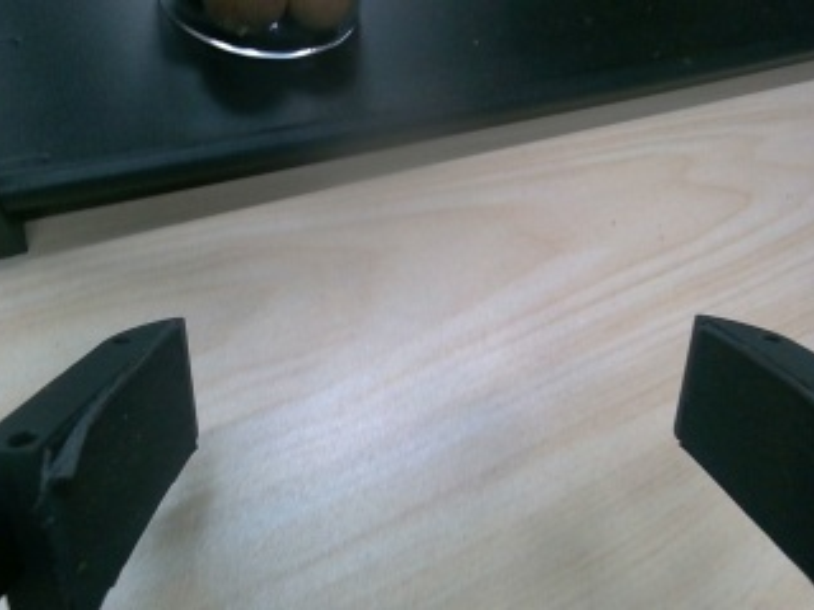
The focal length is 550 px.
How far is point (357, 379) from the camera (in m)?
0.126
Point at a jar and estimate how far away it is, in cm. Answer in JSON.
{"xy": [255, 29], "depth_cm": 15.8}
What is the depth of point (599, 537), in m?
0.117
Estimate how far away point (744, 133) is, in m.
0.204
